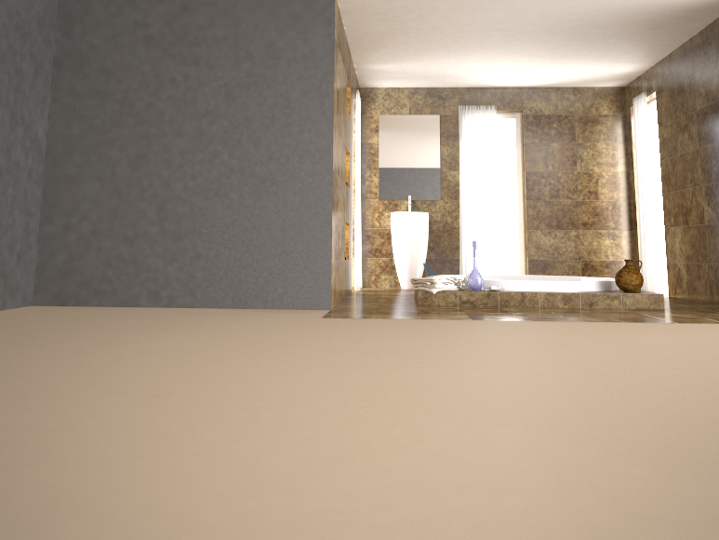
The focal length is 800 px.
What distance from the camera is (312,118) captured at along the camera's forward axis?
629 cm

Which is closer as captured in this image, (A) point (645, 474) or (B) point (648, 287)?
(A) point (645, 474)

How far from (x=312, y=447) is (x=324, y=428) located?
0.20 metres

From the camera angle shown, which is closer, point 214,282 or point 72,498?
point 72,498

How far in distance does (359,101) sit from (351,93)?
0.76 metres

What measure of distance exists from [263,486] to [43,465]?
0.50 metres

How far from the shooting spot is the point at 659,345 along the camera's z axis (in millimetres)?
4172

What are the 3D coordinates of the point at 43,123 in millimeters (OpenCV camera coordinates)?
(-2537, -1157, 6322)

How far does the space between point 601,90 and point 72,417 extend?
8915mm

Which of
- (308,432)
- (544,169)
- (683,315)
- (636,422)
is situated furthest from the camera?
(544,169)

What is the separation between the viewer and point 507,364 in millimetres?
3439

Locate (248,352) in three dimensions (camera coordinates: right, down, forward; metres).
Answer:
(-0.49, 0.35, 3.73)

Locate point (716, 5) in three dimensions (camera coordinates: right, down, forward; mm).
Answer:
(3005, -2189, 6473)

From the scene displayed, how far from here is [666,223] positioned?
341 inches

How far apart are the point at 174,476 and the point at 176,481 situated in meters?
0.04

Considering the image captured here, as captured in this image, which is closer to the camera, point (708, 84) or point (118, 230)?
point (118, 230)

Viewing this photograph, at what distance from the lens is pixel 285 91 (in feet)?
20.6

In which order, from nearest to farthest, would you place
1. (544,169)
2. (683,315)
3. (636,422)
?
1. (636,422)
2. (683,315)
3. (544,169)

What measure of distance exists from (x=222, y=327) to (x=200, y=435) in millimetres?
2806

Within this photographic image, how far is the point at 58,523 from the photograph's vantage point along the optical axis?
1451 millimetres

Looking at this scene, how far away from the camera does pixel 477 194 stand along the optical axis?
32.8 ft

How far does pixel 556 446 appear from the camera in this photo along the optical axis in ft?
6.69

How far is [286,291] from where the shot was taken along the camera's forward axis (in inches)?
249
